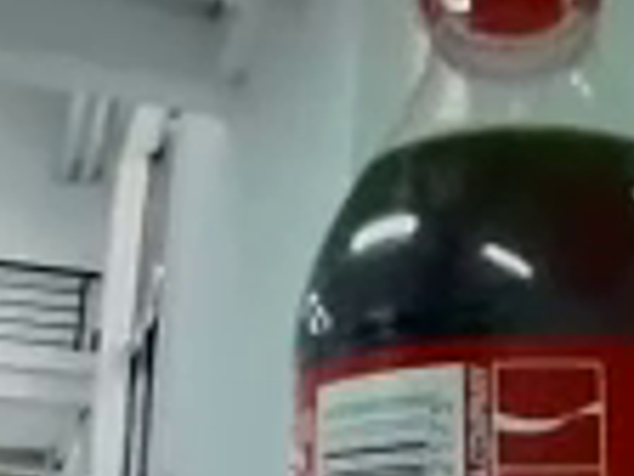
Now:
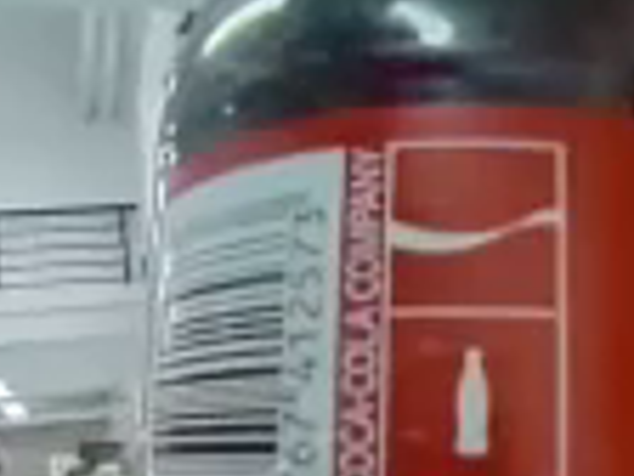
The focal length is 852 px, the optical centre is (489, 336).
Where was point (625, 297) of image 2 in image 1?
moved
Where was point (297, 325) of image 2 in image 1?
moved
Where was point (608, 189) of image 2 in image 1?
moved
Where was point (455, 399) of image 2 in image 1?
moved
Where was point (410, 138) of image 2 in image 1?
moved
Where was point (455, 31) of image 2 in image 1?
moved
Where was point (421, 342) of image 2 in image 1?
moved
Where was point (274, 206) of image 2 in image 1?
moved
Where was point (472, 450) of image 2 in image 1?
moved
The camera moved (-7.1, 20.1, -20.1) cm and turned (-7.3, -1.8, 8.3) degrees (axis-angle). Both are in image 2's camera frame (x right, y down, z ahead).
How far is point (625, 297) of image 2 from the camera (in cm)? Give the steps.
Same point in image 1: it moved, so can't triangulate
Depth by eye ≈ 7.9 cm
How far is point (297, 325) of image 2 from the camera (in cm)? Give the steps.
Same point in image 1: it moved, so can't triangulate
Depth by eye ≈ 7.8 cm
